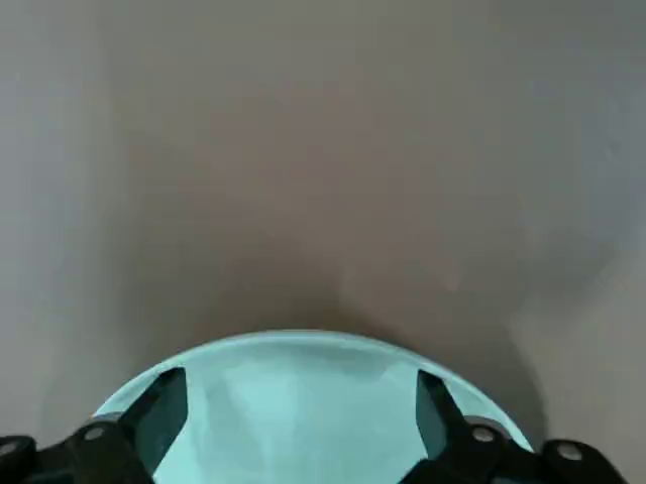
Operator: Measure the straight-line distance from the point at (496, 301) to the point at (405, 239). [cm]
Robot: 4.4 cm
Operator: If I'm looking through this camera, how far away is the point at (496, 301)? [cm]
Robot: 14.9 cm
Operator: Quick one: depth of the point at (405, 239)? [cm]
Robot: 14.2 cm
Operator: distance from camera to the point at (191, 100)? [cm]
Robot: 12.9 cm
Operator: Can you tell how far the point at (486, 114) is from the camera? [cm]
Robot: 12.8 cm
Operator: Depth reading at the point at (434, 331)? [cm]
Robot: 15.5 cm
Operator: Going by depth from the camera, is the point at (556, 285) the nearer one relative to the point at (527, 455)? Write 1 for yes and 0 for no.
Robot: 0
